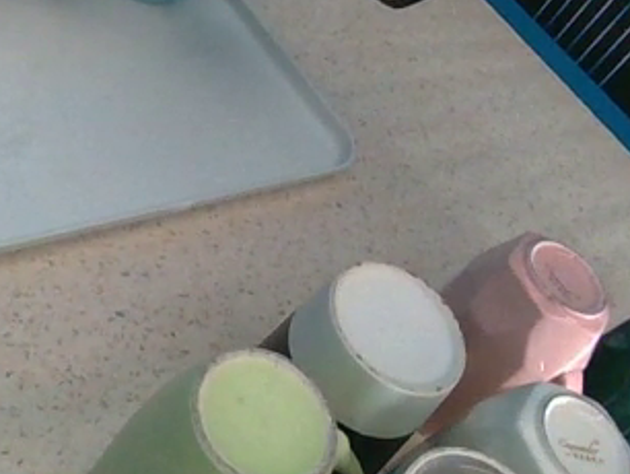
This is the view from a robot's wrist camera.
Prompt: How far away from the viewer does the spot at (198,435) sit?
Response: Its depth is about 27.2 cm.

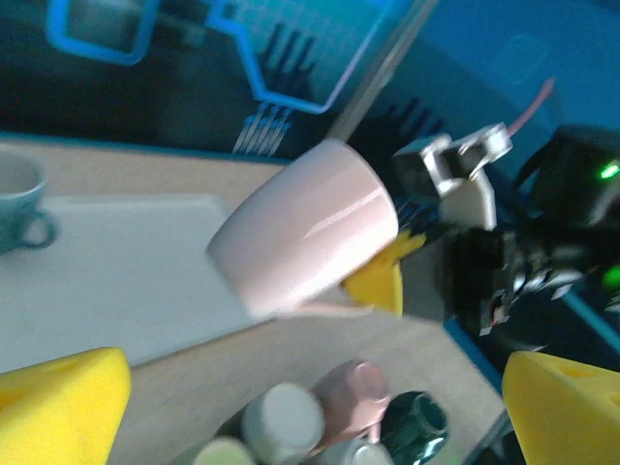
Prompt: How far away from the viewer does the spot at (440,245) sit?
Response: Its depth is about 24.8 cm.

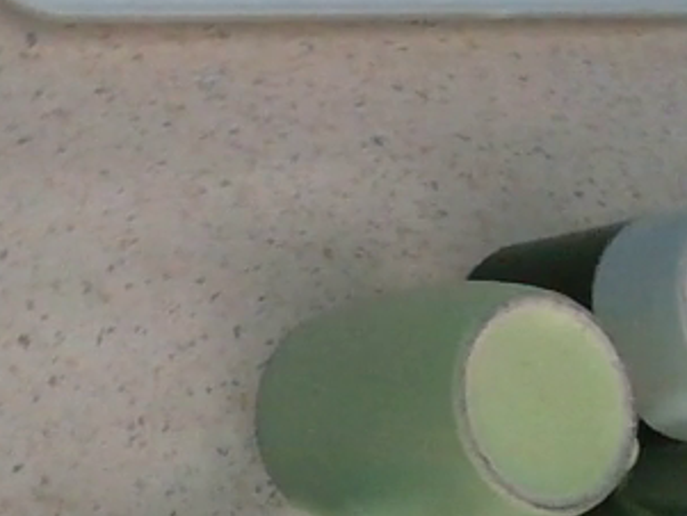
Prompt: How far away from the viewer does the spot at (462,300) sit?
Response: Its depth is about 24.5 cm.

